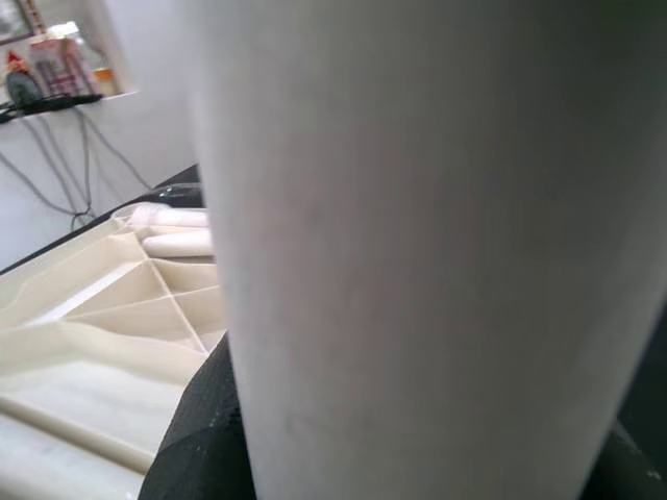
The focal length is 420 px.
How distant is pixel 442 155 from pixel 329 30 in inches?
0.70

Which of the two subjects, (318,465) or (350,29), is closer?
(350,29)

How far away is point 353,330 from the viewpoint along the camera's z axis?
0.172ft

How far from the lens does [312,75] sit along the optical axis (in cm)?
4.6

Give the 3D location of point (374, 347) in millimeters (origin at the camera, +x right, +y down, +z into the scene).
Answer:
(6, 13, 53)

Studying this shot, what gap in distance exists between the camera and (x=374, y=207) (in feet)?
0.16

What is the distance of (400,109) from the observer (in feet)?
0.15

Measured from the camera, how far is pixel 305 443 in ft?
0.20

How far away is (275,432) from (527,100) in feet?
0.18

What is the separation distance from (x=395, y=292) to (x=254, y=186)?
2.1 cm

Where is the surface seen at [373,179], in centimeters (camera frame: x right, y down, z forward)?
(0.5, -0.7, 4.7)

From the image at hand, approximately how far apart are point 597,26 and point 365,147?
0.083 ft

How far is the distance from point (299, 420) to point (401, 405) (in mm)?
15

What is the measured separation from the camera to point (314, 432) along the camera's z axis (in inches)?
2.39

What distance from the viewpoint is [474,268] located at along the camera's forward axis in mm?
48

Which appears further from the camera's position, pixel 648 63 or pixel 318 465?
pixel 318 465

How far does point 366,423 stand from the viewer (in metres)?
0.06

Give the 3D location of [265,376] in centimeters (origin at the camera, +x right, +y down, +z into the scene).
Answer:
(-0.9, 1.9, 6.1)

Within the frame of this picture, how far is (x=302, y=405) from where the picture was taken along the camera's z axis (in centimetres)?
5.9
